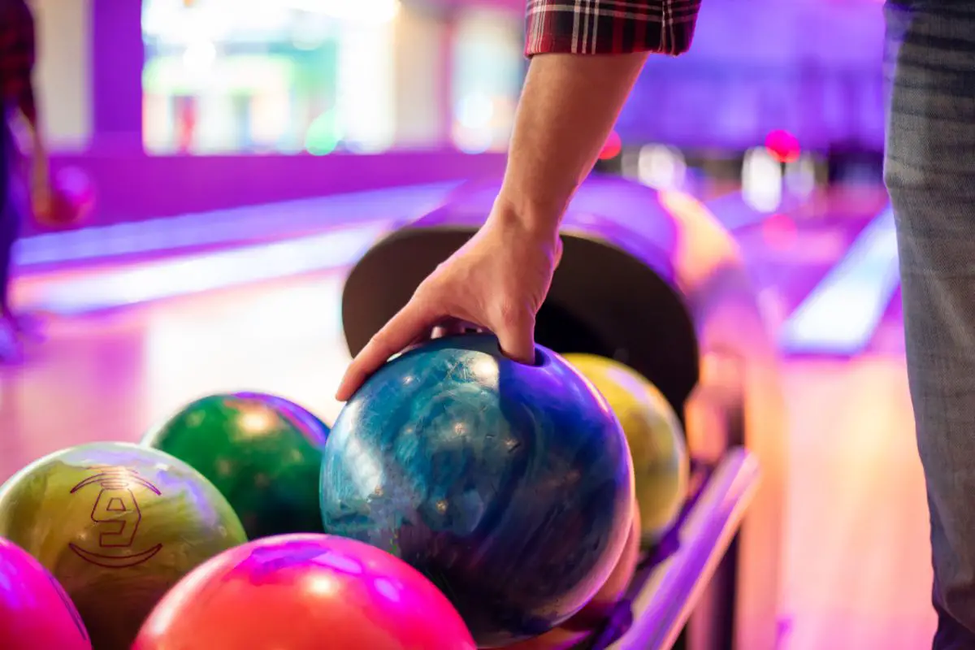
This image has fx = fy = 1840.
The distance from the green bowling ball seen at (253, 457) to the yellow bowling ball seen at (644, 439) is 0.5 m.
